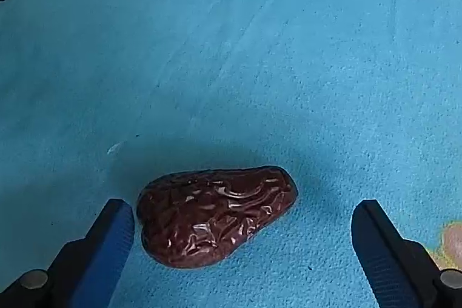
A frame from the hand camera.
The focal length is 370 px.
Edge to edge, how wide is the wrinkled dark brown date seen at <196, 217>? Give it in inches.
1 in
closer to camera: the wrinkled dark brown date seen at <196, 217> or the blue flowered blanket seen at <162, 34>?
the wrinkled dark brown date
What would the wrinkled dark brown date seen at <196, 217> measure tip to tip? Give it in inches.
2 in
